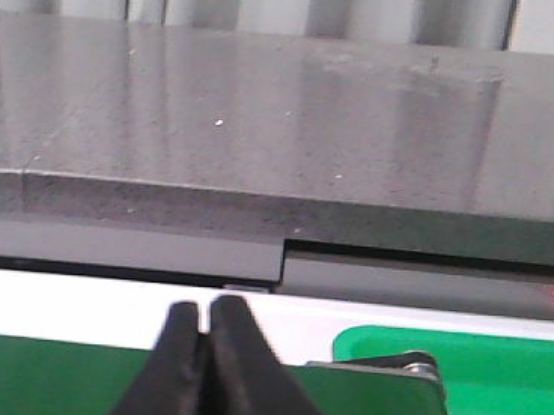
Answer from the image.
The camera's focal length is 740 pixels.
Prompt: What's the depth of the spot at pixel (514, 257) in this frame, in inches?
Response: I'd estimate 24.5 in.

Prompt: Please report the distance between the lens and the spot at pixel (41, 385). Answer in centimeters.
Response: Roughly 39.8 cm.

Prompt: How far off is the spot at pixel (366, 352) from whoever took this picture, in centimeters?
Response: 53.9 cm.

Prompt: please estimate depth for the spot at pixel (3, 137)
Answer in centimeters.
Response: Its depth is about 64.8 cm.

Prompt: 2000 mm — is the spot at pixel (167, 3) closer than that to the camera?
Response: Yes.

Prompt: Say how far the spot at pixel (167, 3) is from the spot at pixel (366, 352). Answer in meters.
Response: That's roughly 0.755 m.

